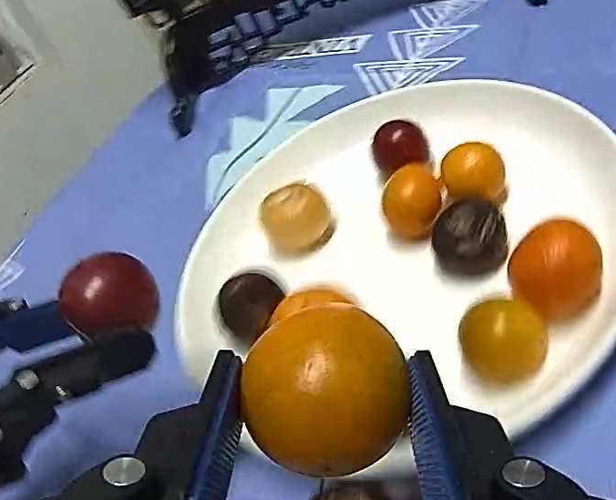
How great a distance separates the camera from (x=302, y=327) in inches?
4.62

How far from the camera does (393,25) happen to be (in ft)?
1.747

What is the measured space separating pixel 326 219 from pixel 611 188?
0.532 ft

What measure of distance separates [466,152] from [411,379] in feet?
0.663

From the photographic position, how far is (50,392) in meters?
0.168

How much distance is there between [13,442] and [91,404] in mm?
202

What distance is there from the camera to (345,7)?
1.787ft

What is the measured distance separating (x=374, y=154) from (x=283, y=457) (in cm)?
24.8

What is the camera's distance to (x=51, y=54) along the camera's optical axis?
1290mm

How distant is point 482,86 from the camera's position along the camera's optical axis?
0.332 metres

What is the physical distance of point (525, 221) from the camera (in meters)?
0.284

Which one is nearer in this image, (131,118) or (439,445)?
(439,445)

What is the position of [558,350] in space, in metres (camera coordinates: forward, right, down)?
(0.223, 0.107, 0.044)

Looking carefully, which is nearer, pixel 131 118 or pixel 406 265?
pixel 406 265

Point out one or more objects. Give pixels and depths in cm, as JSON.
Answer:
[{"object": "plum", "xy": [108, 290], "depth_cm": 19.5}]

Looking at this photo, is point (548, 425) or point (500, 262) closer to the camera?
point (548, 425)

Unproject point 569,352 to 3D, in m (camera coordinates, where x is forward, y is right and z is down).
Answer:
(0.214, 0.108, 0.044)

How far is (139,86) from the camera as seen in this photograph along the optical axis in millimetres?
1500
